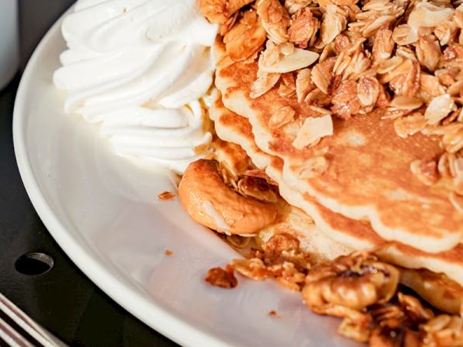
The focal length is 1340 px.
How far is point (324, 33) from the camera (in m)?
0.323
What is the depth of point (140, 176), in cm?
33.1
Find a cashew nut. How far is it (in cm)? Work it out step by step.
Position in the image: (220, 202)
Edge pixels: (181, 178), (262, 227)
Apparent size = √((262 − 181)² + (227 − 178)²) = 95 px
True size ≈ 2.2 cm
Distance = focal length × true size / apparent size = 1340 × 2.2 / 95 = 31.0 cm
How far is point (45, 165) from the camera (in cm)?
32.4
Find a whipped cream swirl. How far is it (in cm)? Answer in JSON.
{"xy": [142, 55], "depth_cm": 34.1}
